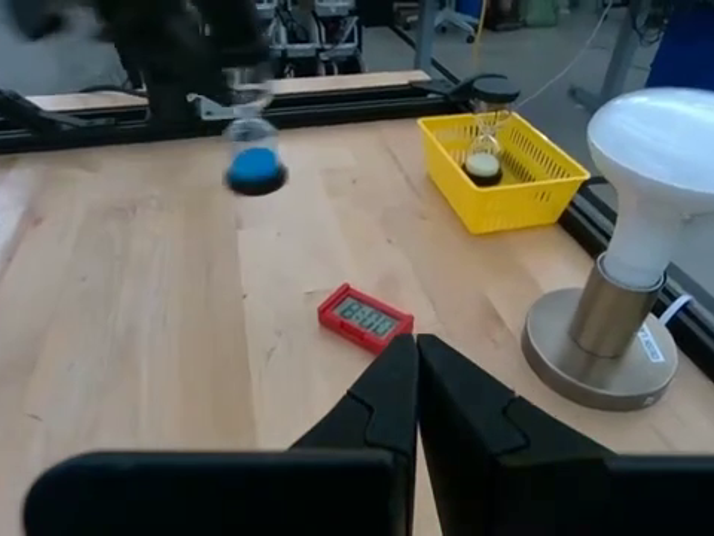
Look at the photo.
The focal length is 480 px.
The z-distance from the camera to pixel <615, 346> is 30 cm.
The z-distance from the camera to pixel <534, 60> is 328 cm.
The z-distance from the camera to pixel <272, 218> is 46 cm.
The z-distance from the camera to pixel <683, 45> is 243 cm.
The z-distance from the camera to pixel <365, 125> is 63 cm.
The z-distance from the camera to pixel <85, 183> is 51 cm.
